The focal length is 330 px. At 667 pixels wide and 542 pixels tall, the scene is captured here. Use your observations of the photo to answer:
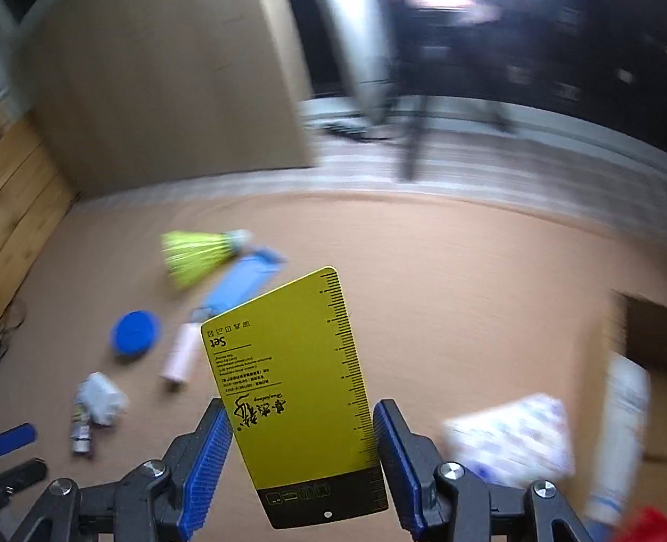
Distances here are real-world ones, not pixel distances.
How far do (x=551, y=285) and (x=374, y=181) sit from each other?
0.674 feet

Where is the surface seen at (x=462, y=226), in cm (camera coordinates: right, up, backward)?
(11.8, 4.4, -28.2)

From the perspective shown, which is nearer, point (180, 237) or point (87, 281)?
point (180, 237)

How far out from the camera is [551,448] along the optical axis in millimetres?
138

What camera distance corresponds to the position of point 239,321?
10.2 centimetres

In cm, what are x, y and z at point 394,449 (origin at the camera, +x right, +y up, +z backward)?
(1.9, -5.0, -8.3)

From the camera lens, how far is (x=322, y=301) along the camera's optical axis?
10.4cm

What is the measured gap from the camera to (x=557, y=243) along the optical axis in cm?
25.1

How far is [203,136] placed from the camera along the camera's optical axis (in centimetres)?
40.1

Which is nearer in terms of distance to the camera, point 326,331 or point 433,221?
point 326,331

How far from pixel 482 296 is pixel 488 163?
18.2cm

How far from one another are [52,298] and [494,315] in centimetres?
58.7

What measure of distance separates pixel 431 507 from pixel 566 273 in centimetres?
25.3

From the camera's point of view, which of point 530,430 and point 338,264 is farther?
point 338,264

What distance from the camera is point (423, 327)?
0.23 meters

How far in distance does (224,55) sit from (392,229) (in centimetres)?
28.1

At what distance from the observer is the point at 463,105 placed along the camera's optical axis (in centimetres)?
38.9

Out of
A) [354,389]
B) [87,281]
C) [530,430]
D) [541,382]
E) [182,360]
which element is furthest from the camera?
[87,281]

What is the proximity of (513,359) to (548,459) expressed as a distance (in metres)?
0.08

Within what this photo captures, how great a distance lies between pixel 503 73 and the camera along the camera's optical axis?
13.79 inches

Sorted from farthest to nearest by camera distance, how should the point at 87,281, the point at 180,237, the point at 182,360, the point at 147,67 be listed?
the point at 87,281 > the point at 147,67 > the point at 180,237 > the point at 182,360

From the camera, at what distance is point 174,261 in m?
0.28

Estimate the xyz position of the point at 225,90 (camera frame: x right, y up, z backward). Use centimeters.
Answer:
(-12.5, 23.0, -34.8)
